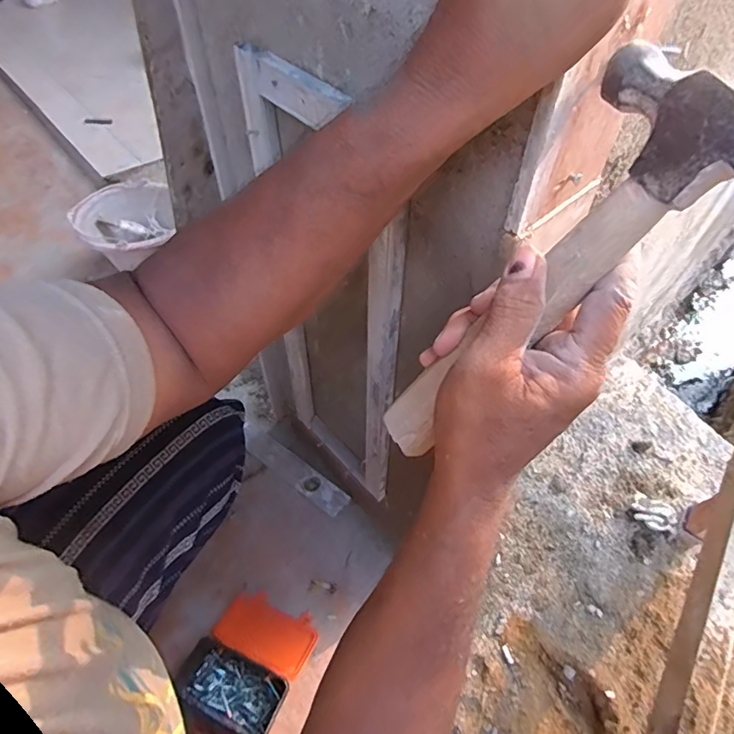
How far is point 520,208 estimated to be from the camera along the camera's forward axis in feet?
0.895

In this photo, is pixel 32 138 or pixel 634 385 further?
pixel 32 138

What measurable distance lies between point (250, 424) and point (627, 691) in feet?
2.491

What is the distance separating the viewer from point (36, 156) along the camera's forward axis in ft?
5.192

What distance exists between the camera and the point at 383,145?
22.0cm

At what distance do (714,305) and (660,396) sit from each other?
1288 mm

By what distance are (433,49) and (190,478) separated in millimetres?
486

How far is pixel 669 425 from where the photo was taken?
1069 mm

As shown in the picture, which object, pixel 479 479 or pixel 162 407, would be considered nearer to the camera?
pixel 479 479

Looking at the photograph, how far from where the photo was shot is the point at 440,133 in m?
0.213

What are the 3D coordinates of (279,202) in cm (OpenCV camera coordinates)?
(-4.6, -8.6, 26.2)

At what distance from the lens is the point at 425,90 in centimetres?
20.3

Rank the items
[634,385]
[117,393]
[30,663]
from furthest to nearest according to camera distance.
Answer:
[634,385], [117,393], [30,663]

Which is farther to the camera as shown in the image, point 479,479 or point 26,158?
point 26,158

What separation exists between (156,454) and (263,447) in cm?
38.1

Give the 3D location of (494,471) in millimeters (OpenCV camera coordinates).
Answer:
(67, 55, 252)

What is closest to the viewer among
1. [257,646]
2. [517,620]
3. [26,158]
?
[257,646]

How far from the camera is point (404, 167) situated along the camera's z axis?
0.749 ft

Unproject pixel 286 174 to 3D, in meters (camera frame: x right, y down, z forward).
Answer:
(-0.041, -0.099, 0.258)

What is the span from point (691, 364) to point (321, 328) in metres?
1.762

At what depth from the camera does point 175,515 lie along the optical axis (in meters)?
0.539

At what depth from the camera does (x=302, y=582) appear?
0.802m

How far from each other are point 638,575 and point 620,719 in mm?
260
